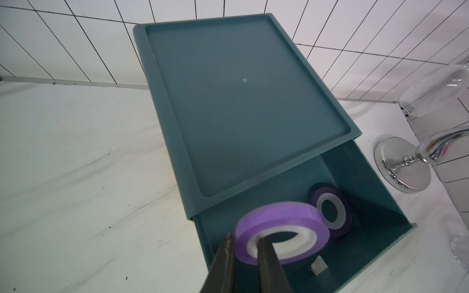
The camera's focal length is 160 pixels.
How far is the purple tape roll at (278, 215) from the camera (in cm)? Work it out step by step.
Physical size: about 5.0 cm
Opposite edges: (233, 234), (329, 231)
Size in pixels = sqrt((329 - 233)^2 + (234 - 231)^2) = 96 px
Depth = focal length * physical size / size in pixels = 160 * 5.0 / 96 = 8.3 cm
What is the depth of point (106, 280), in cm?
25.8
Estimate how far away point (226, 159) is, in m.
0.137
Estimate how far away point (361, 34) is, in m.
0.376
